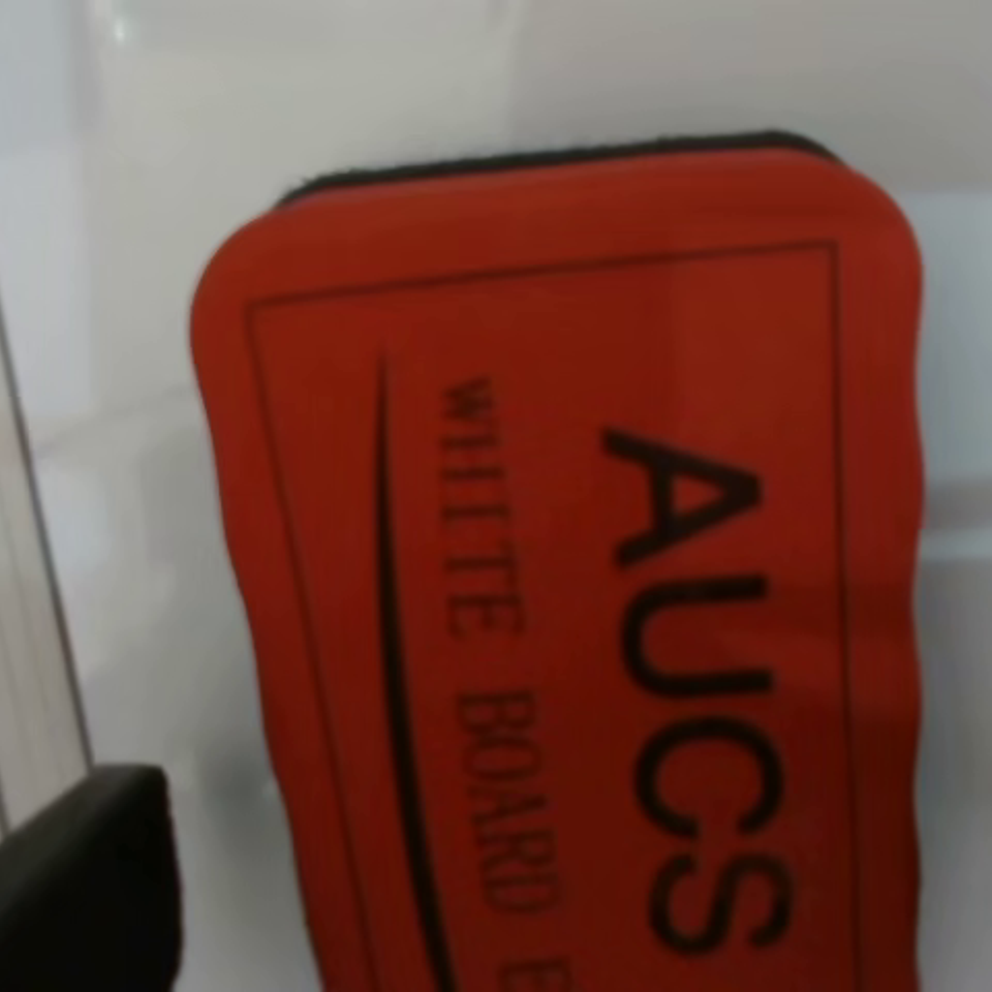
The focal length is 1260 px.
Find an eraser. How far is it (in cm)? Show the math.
Pixel: (559, 561)
Endpoints: (232, 562), (916, 562)
Apparent span = 916 - 232 = 684 px
Real span ≈ 5.8 cm
Distance = focal length * real span / apparent span = 1260 * 5.8 / 684 = 10.7 cm
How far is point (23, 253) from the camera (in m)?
0.121
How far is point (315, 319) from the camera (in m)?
0.100
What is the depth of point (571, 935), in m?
0.118
